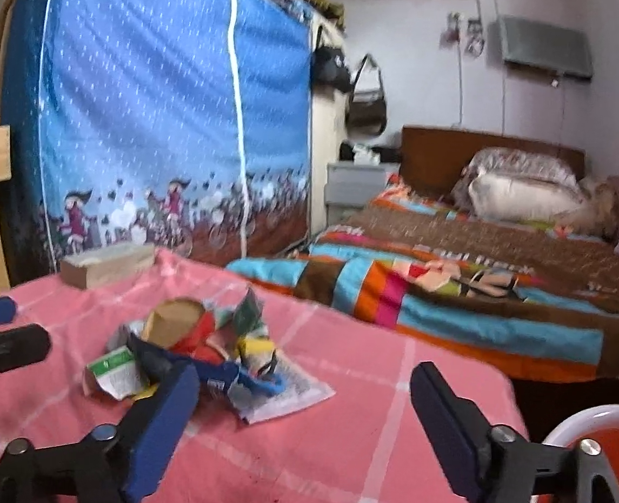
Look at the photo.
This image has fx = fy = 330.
depth to the pink cloth located at (304, 482) - 0.14 metres
nearest pick (the surface at (326, 52), the surface at (413, 157)) - the surface at (326, 52)
Distance (the pink cloth located at (304, 482), the surface at (181, 27)) - 1.24 metres
